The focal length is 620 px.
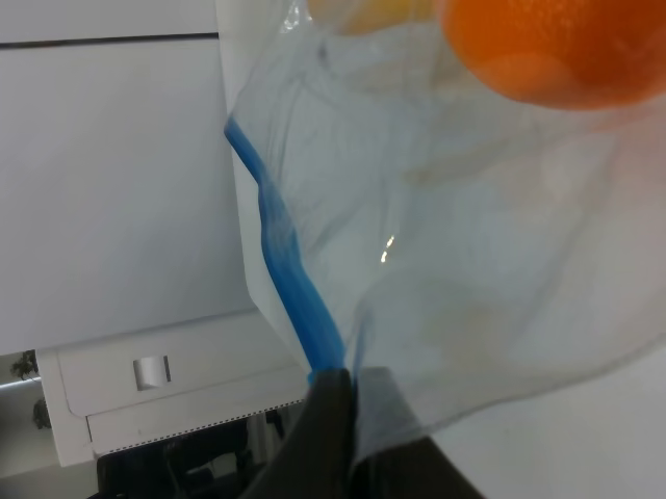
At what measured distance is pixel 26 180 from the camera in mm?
712

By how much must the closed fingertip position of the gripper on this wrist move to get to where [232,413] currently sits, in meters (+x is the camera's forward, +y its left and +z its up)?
(1.037, 0.184, -0.263)

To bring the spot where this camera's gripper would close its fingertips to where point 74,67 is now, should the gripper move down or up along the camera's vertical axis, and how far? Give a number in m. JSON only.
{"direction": "up", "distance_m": 0.232}

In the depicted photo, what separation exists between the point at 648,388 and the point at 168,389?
0.975m

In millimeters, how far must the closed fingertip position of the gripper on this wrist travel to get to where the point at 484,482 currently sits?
188

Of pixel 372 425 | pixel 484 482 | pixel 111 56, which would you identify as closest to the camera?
pixel 372 425

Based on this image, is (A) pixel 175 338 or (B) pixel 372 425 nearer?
(B) pixel 372 425

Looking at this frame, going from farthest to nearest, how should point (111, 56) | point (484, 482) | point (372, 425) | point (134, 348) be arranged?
point (134, 348) > point (111, 56) > point (484, 482) > point (372, 425)

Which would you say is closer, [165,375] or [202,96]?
[202,96]

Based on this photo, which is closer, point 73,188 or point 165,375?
point 73,188

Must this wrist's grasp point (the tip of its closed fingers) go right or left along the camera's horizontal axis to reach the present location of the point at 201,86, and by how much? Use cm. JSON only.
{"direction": "left", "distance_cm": 15.4}

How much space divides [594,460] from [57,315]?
72.2 cm

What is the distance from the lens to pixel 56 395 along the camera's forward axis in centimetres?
100.6

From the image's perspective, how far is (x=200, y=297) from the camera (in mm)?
853

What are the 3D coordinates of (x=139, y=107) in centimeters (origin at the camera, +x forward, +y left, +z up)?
(71.9, 21.7, 16.6)

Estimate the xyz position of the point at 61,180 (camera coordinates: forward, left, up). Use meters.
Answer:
(0.724, 0.307, 0.084)

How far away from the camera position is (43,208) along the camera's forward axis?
2.395ft

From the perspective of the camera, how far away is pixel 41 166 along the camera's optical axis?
2.332 ft

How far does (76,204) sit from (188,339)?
0.367 m

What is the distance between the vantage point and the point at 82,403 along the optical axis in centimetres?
103.0

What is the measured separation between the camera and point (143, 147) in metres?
0.737

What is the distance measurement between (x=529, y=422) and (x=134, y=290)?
2.152 ft

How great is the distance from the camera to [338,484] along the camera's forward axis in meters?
0.080

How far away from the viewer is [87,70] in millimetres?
688

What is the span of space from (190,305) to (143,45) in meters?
0.340

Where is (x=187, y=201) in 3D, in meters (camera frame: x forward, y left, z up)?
(0.781, 0.177, 0.065)

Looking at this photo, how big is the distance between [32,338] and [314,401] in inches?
31.37
